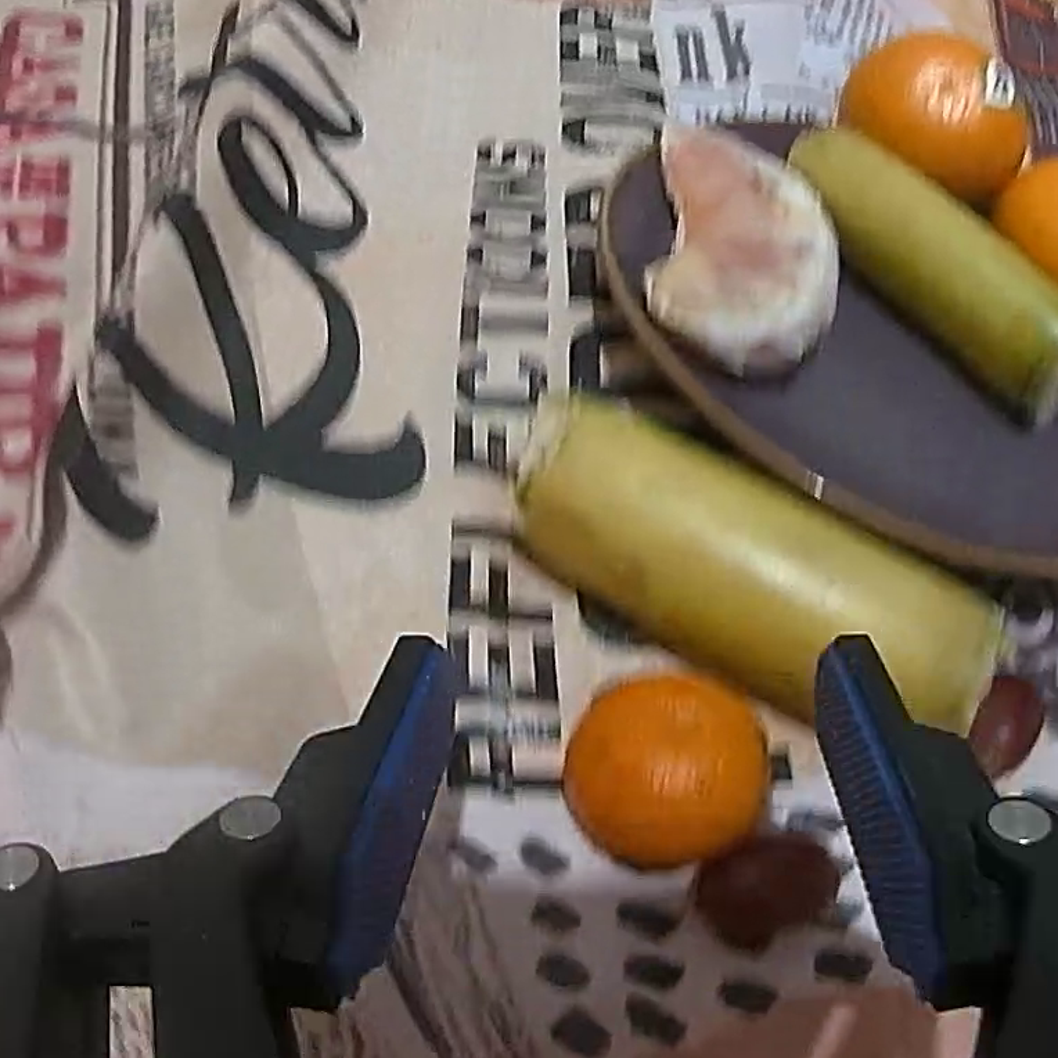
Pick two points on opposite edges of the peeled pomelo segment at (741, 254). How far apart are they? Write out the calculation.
Actual span ≈ 4.3 cm
Edges: (675, 246), (837, 266)
Apparent span = √((837 − 675)² + (266 − 246)²) = 163 px
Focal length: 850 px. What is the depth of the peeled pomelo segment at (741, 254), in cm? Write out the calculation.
Depth = focal length × actual span ÷ apparent span = 850 × 4.3 ÷ 163 = 22.4 cm
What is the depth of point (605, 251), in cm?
21.2
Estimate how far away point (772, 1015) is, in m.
0.131
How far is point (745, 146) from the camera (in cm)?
25.7
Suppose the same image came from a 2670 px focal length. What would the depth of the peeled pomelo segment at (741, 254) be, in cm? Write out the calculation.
Depth = focal length × actual span ÷ apparent span = 2670 × 4.3 ÷ 163 = 70.4 cm
